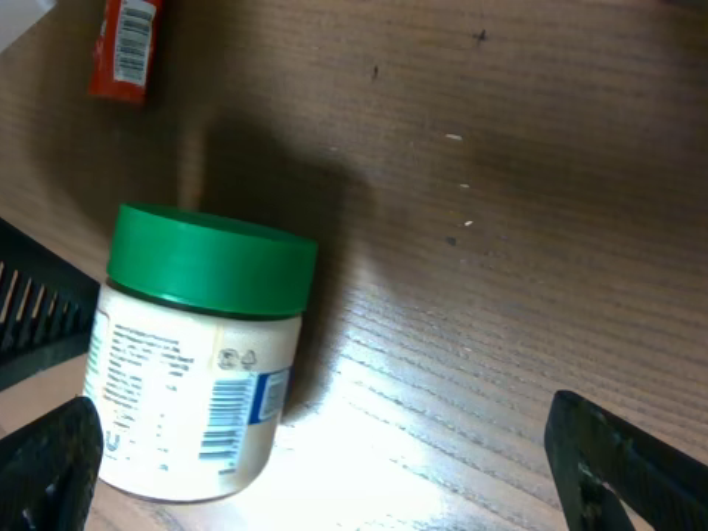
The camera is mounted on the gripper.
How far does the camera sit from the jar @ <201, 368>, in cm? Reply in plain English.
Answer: Roughly 12.8 centimeters from the viewpoint.
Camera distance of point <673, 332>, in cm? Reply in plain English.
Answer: I'd say 16.1 centimeters.
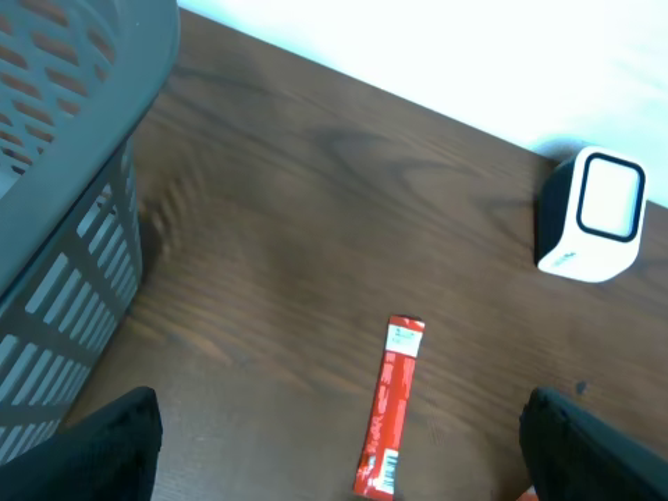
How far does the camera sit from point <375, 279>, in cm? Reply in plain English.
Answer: Roughly 44.7 centimeters from the viewpoint.
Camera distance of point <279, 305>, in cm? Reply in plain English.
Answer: I'd say 41.7 centimeters.
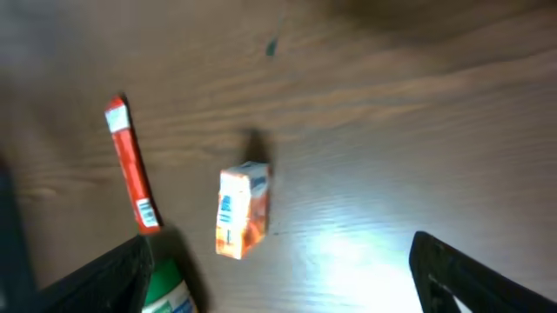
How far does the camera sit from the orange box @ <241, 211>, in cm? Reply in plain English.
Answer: Roughly 22.9 centimeters from the viewpoint.
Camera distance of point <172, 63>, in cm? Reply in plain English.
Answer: I'd say 29.4 centimeters.
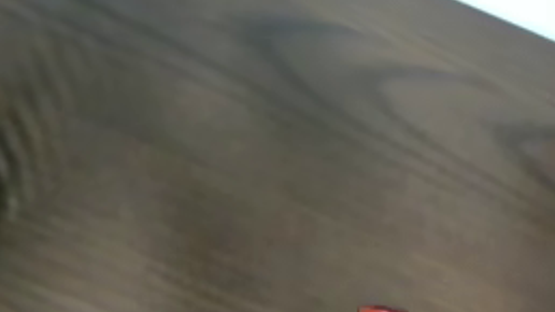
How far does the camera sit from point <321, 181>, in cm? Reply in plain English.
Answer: Roughly 46.2 centimeters from the viewpoint.
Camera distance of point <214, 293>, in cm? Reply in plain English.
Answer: I'd say 41.3 centimeters.
